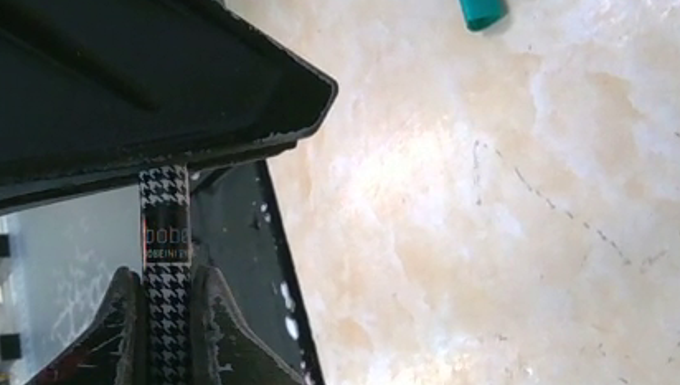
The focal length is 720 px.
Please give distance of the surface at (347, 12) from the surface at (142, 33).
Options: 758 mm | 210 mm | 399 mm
210 mm
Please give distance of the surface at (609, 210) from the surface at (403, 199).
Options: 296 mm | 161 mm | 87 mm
87 mm
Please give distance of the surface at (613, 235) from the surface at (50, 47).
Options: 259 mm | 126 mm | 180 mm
180 mm
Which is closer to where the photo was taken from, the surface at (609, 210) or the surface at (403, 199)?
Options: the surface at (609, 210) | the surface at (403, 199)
the surface at (609, 210)
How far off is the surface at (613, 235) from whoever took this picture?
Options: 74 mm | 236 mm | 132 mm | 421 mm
236 mm
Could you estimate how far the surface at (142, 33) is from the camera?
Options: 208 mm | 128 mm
128 mm
